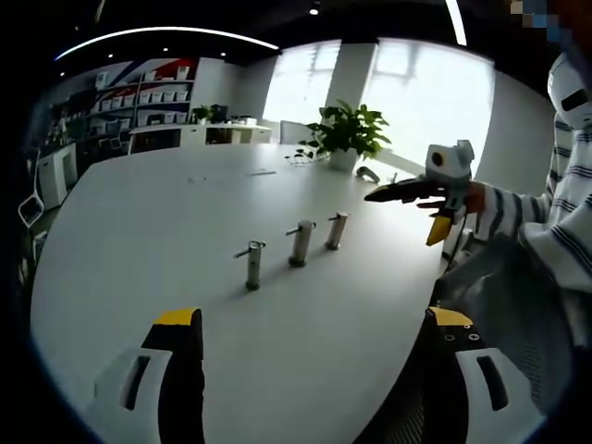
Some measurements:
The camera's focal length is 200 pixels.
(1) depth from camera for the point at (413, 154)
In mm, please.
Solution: It's roughly 2092 mm from the lens.
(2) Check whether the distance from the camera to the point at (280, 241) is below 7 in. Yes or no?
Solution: no
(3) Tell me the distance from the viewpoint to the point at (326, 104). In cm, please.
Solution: The depth is 263.5 cm.
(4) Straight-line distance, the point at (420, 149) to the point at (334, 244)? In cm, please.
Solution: Approximately 235.1 cm.
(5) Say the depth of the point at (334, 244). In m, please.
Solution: Roughly 0.329 m.
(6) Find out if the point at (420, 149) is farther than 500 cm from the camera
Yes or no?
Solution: no
